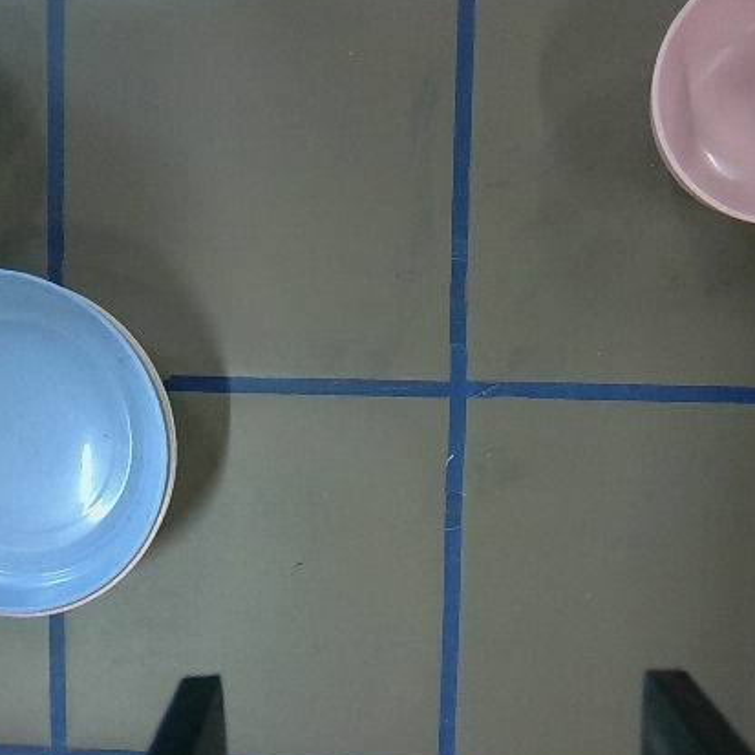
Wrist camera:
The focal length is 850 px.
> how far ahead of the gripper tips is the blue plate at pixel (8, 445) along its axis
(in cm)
~36.0 cm
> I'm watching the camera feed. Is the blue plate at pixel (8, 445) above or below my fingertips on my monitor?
above
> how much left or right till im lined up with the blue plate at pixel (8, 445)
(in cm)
23.3 cm left
